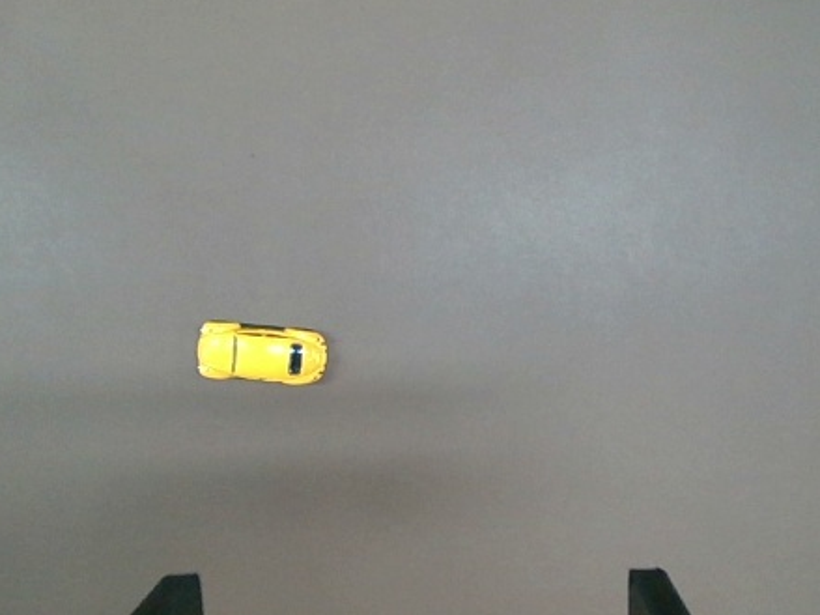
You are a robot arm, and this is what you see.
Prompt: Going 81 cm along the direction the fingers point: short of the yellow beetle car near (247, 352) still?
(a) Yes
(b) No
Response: b

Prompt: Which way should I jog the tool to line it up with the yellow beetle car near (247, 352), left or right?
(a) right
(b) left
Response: b

